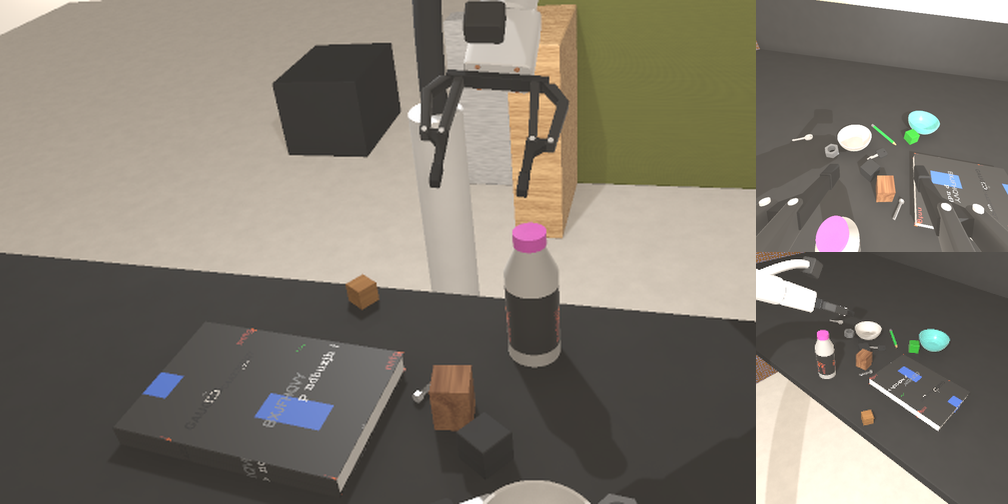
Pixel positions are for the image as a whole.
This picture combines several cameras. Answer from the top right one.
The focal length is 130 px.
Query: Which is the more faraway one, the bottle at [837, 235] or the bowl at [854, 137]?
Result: The bowl
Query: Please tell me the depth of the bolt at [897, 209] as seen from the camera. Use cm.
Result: 26.8 cm
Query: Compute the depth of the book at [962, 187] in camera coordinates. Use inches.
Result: 11.8 in
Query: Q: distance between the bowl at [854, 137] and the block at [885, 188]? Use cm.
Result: 19.5 cm
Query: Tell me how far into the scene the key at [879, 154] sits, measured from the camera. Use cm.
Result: 37.1 cm
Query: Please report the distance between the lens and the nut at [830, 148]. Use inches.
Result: 14.4 in
